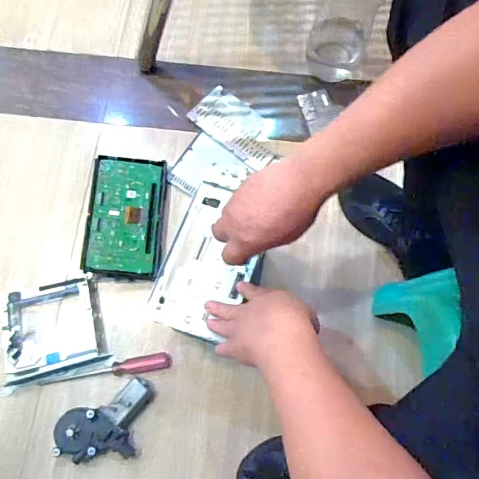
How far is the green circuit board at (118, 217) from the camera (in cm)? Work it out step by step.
Edges: (130, 158), (119, 277)
True size parallel to the image plane ≈ 20.3 cm
Size in pixels = √((130 - 119)² + (277 - 158)²) = 120 px
Focal length ≈ 420 px
Depth = focal length × true size / size in pixels = 420 × 20.3 / 120 = 71.0 cm
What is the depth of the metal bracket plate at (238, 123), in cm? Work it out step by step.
Edges: (201, 99), (278, 160)
True size parallel to the image plane ≈ 18.3 cm
Size in pixels = √((278 - 201)² + (160 - 99)²) = 98 px
Depth = focal length × true size / size in pixels = 420 × 18.3 / 98 = 78.4 cm
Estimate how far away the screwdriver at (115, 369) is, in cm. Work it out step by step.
Edges: (38, 383), (172, 359)
True size parallel to the image plane ≈ 21.0 cm
Size in pixels = √((172 - 38)² + (383 - 359)²) = 136 px
Depth = focal length × true size / size in pixels = 420 × 21.0 / 136 = 64.9 cm
